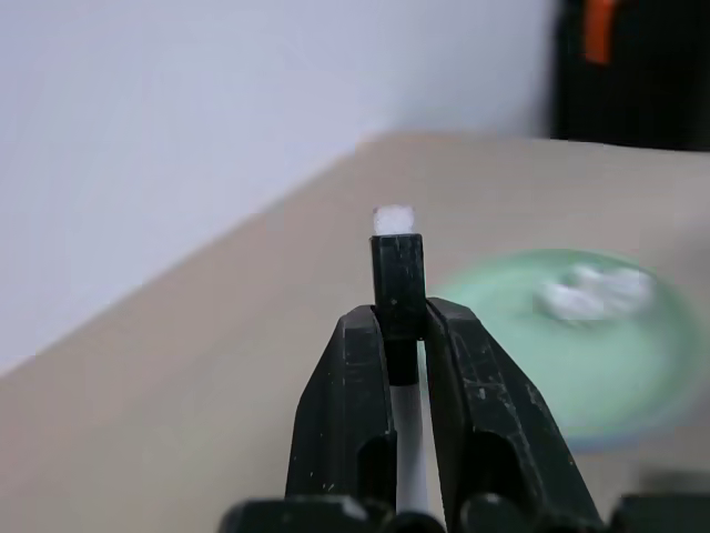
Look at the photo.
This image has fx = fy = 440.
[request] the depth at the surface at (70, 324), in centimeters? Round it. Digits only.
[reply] 53
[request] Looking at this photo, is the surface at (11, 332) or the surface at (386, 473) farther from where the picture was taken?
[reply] surface at (11, 332)
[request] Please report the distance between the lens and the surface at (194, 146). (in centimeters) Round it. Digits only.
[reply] 58
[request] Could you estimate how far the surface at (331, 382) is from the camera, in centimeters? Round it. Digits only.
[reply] 7
